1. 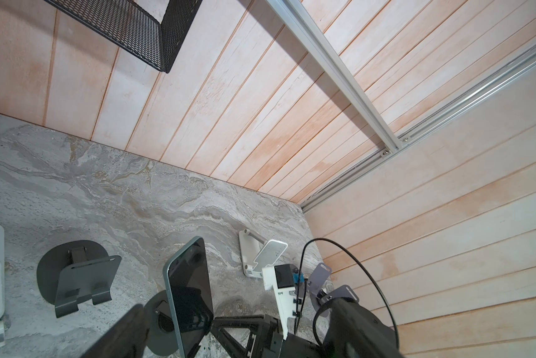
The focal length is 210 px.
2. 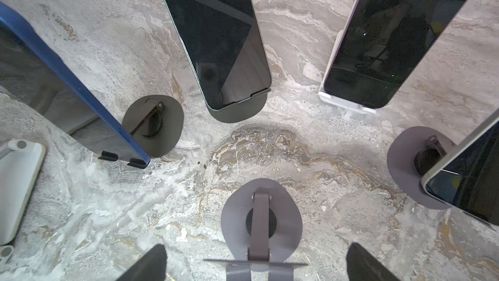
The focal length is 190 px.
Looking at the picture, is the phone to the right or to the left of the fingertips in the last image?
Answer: right
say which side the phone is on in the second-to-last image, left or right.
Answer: left
